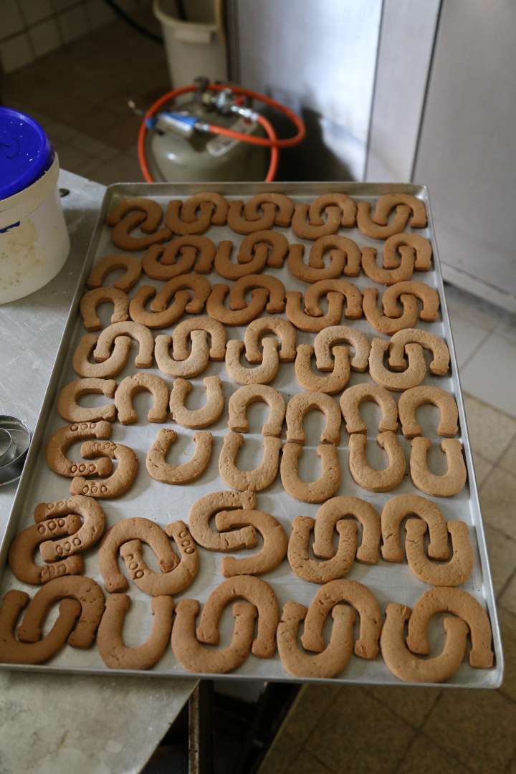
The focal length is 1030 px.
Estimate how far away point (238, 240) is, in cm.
127.1
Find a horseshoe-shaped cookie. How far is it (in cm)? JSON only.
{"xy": [458, 609], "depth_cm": 98.2}
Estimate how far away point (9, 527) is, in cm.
101.5
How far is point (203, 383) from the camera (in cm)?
114.8
